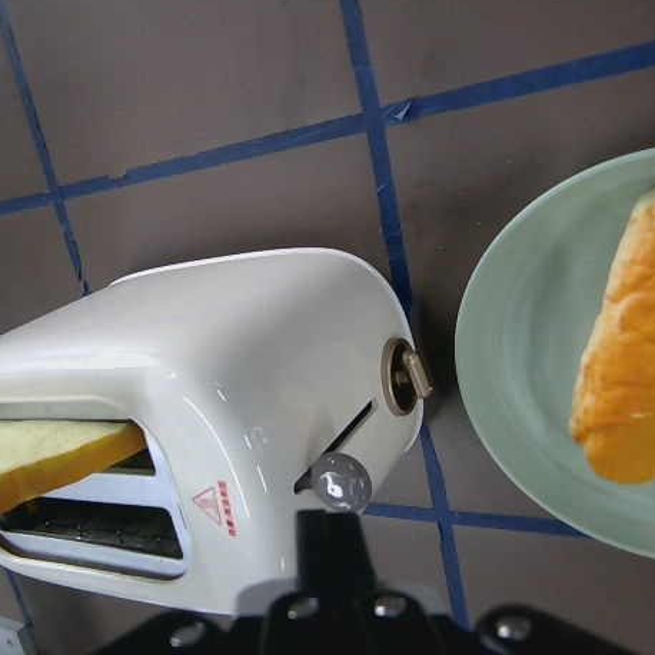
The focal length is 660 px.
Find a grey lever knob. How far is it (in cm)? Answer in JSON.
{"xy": [342, 484], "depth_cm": 25.1}
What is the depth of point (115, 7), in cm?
39.5
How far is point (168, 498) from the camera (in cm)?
27.6
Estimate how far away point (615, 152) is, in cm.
29.4
